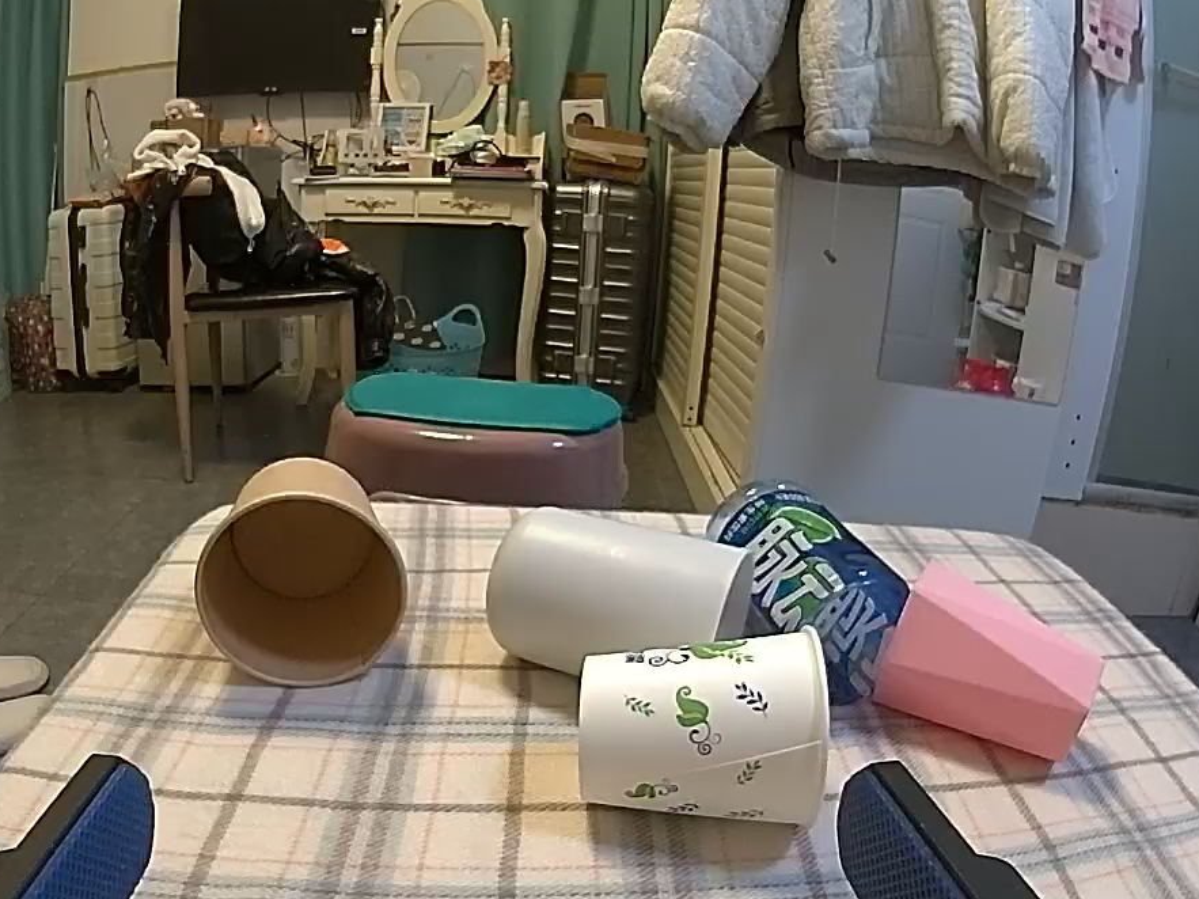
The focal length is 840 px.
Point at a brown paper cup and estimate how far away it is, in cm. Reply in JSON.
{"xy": [302, 591], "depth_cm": 41.1}
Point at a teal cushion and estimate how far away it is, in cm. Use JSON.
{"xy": [484, 405], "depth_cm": 91.8}
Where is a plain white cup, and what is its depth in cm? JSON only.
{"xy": [614, 587], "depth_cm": 34.2}
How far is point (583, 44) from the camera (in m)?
2.432
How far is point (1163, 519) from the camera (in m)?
1.354
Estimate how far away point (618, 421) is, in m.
0.904
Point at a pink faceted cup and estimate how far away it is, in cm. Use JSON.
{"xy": [987, 659], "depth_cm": 29.9}
